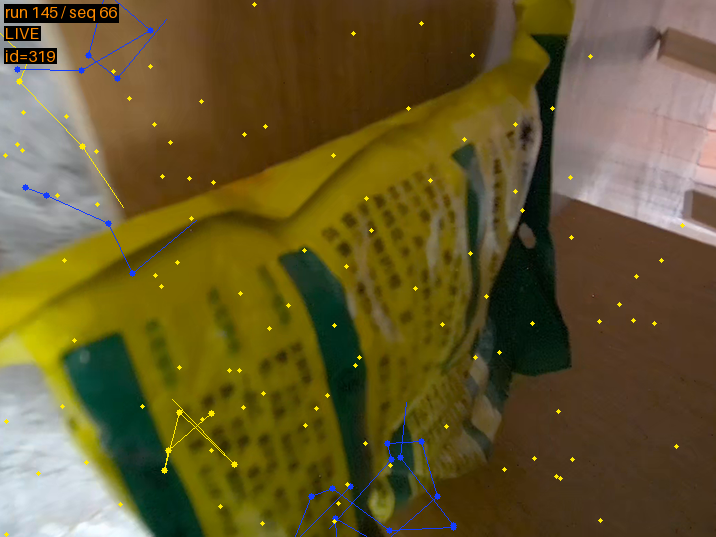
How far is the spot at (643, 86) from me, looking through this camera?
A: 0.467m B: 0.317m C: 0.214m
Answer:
B
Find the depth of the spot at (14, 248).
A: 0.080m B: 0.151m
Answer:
A
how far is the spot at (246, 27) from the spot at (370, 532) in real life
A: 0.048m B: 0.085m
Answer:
B
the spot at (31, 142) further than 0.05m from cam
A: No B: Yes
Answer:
B
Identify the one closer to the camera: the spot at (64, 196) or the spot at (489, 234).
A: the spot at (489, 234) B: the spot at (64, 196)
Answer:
B
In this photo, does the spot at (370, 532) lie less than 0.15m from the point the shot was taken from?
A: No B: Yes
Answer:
B
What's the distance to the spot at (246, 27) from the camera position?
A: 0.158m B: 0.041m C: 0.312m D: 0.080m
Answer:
D
